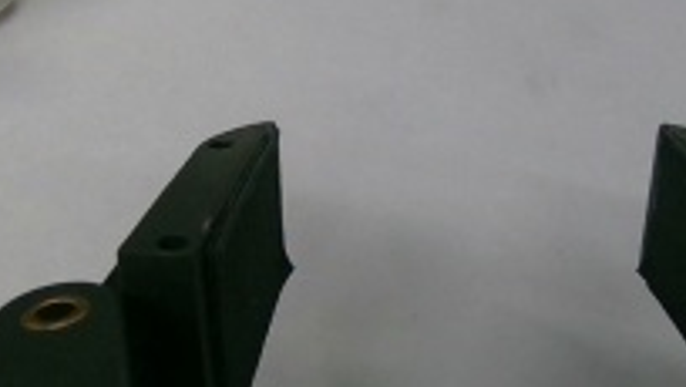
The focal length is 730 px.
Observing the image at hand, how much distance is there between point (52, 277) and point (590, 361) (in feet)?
0.30

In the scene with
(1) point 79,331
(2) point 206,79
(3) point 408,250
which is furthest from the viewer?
(2) point 206,79

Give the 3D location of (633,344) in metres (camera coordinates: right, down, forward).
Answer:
(0.047, 0.025, 0.117)

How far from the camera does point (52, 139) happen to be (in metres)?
0.15

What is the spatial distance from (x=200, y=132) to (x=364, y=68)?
0.04m

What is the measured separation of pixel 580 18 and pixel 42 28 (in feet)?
0.40

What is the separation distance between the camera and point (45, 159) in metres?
0.15

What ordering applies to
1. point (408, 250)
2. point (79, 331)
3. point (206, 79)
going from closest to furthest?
point (79, 331) → point (408, 250) → point (206, 79)

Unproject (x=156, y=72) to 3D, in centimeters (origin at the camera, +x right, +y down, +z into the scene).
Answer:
(-4.0, -2.6, 15.9)

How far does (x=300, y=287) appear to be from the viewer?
5.02 inches

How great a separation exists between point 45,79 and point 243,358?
0.339 ft

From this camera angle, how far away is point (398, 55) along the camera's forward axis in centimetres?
15.7

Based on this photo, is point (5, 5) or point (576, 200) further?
point (5, 5)

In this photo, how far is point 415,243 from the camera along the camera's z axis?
130mm

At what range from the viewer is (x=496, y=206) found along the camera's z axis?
0.13 meters

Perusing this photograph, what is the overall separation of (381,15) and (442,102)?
29 millimetres

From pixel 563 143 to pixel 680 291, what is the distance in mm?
58

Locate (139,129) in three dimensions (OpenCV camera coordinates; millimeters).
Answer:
(-41, -13, 150)

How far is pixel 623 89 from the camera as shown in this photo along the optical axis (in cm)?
14.6

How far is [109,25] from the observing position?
0.553 ft

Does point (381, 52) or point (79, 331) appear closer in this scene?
point (79, 331)

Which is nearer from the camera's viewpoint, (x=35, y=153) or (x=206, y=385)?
(x=206, y=385)

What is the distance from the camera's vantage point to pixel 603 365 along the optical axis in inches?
4.54
